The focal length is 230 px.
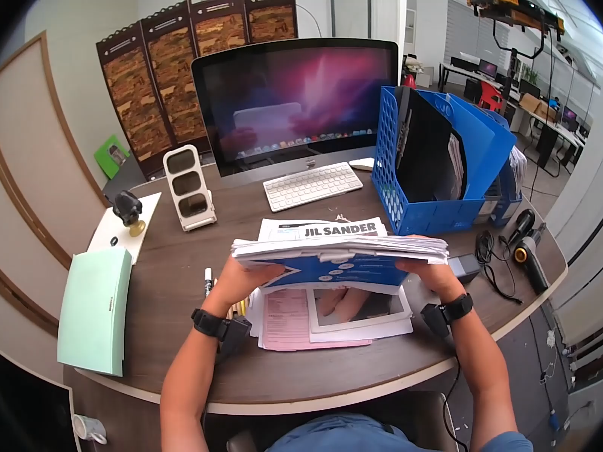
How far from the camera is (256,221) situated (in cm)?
60.2

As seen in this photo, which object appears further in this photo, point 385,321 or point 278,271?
point 385,321

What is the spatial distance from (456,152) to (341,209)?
1.116 ft

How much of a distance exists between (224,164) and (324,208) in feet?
1.67

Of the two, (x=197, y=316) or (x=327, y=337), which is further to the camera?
(x=327, y=337)

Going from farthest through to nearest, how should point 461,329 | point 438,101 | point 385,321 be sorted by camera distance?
point 438,101 → point 385,321 → point 461,329

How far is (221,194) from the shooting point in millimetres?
704

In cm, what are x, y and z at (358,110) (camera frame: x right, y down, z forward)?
(15.0, -30.8, 55.0)

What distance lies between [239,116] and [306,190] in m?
0.41

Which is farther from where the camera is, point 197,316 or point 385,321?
point 385,321

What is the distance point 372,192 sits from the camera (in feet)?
2.20

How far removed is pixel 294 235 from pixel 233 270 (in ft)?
0.76

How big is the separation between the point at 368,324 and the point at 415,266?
0.517ft

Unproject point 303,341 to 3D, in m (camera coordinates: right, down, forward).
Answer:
(0.003, 0.209, 0.385)

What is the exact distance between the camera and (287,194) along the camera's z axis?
2.148 ft

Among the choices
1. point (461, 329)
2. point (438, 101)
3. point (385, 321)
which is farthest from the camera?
point (438, 101)

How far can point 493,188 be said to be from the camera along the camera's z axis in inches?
20.46

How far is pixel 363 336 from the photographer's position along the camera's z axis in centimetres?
38.3

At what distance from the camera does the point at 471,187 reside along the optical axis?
0.44 metres

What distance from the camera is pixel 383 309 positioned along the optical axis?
42.0 centimetres

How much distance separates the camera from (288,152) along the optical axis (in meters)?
0.89

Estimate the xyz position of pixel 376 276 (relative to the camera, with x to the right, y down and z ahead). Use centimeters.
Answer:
(14.3, 9.7, 42.1)

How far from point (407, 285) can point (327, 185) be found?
1.185 feet
